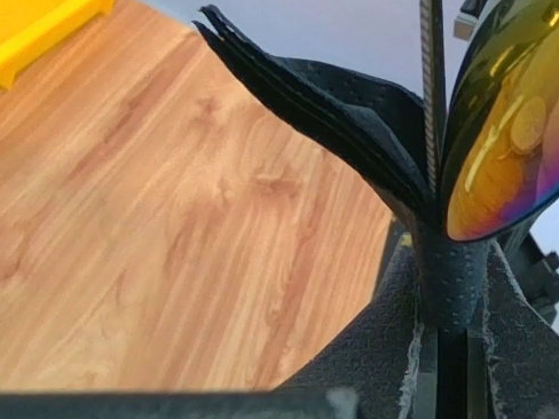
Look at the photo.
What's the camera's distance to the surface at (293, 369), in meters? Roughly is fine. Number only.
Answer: 0.58
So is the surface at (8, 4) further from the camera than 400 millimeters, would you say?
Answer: Yes.
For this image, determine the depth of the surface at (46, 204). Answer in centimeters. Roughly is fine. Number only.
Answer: 60
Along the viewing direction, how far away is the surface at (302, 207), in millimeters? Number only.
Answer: 696
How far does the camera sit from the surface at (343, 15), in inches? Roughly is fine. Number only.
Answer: 31
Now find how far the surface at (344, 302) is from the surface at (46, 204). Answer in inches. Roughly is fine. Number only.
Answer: 9
